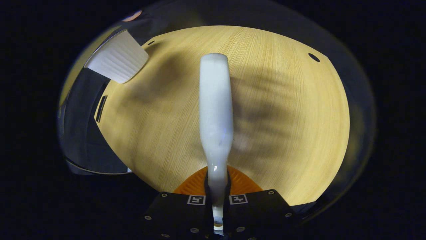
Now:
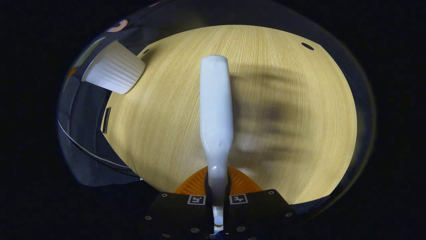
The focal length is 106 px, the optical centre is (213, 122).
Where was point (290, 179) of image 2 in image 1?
[280, 182]
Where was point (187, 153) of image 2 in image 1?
[183, 150]
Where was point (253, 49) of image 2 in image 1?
[260, 53]
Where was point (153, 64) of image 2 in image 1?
[156, 56]
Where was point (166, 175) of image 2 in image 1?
[160, 170]
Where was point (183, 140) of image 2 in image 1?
[181, 136]
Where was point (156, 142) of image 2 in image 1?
[152, 137]
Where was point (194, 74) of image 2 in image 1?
[198, 72]
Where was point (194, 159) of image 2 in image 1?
[190, 156]
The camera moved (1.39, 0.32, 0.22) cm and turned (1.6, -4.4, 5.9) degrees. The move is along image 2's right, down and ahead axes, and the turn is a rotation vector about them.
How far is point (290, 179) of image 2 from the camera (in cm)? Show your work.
In image 1: (280, 182)
Lens distortion: too large to triangulate
Estimated depth: about 12.8 cm
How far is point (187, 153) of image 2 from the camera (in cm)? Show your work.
In image 1: (183, 150)
Lens distortion: too large to triangulate
Estimated depth: about 18.6 cm
